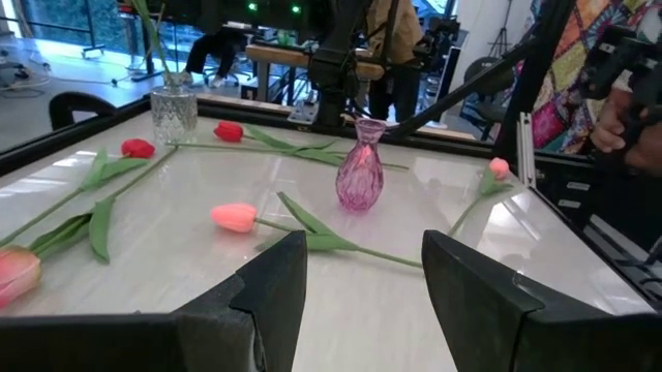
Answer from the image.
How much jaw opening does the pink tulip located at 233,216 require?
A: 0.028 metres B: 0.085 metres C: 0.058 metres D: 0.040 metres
A
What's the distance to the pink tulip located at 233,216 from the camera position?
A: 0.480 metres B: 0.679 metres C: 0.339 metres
C
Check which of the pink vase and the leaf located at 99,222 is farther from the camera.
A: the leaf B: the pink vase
B
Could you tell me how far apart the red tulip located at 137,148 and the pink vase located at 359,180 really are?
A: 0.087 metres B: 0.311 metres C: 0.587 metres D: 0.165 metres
B
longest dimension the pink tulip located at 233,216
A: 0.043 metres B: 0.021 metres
A
